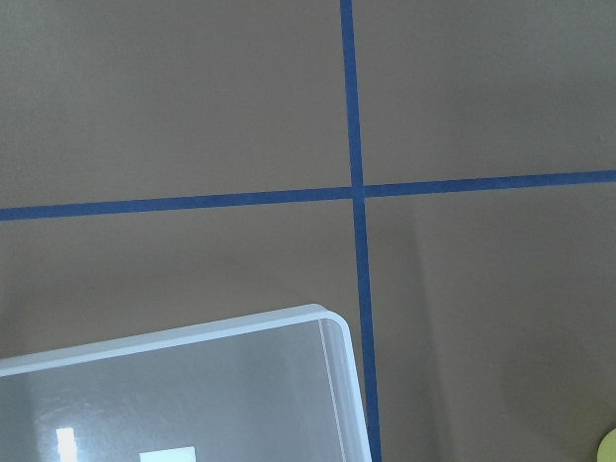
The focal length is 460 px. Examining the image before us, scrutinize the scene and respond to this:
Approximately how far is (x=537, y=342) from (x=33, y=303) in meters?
0.420

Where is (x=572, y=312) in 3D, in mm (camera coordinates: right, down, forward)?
(222, 68, 384)

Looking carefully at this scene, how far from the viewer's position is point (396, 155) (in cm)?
38.7

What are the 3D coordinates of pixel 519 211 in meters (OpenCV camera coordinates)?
(0.178, -0.017, 0.387)

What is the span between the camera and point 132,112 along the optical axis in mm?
386

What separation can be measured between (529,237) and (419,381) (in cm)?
15.1

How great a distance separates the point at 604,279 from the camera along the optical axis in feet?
1.263

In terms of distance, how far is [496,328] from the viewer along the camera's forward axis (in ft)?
1.256

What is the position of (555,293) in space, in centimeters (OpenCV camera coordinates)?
(20.7, 5.2, 38.4)

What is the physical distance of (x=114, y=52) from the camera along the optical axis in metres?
0.387

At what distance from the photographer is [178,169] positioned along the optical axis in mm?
385

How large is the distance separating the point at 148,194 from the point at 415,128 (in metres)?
0.230

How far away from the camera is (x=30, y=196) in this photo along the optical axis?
1.254ft

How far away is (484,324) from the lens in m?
0.383

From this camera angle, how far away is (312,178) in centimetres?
38.6

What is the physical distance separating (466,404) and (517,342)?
2.62 inches

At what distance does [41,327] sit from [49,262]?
54mm

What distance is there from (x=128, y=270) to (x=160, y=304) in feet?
0.127
